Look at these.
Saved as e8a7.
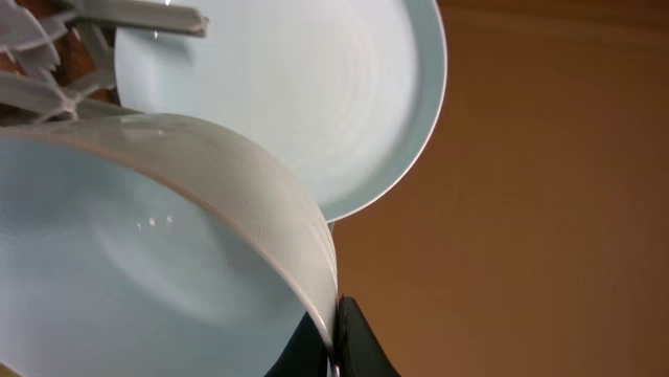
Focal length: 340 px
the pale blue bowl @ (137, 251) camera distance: 13.3 cm
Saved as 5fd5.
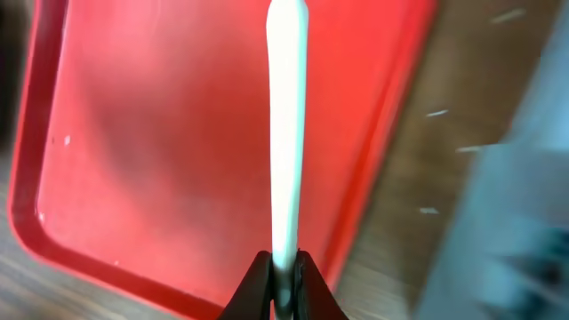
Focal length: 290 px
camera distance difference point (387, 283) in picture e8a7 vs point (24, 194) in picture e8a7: 46.7 cm
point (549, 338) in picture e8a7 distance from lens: 49.6 cm
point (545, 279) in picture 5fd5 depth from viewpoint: 21.4 cm
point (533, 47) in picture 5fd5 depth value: 20.0 cm
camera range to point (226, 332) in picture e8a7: 13.8 cm
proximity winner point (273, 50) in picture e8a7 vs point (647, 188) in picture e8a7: Point (273, 50) in picture e8a7
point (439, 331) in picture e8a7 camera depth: 54.0 cm
